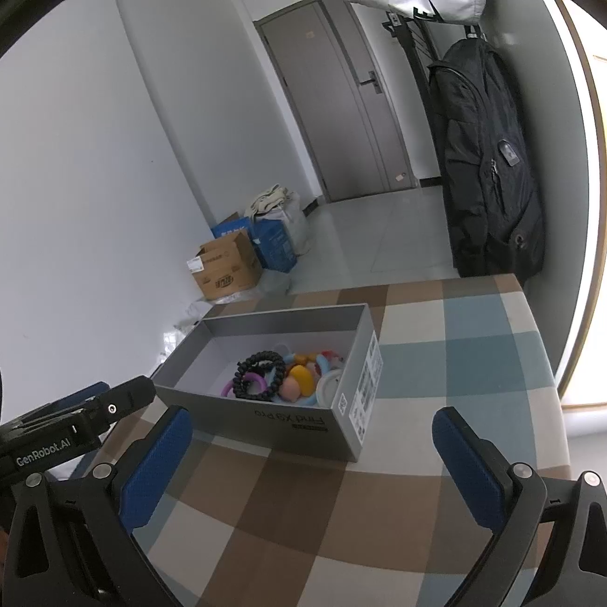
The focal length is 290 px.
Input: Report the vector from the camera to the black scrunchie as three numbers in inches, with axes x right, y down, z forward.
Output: (-1.5, 1.2, 9.8)
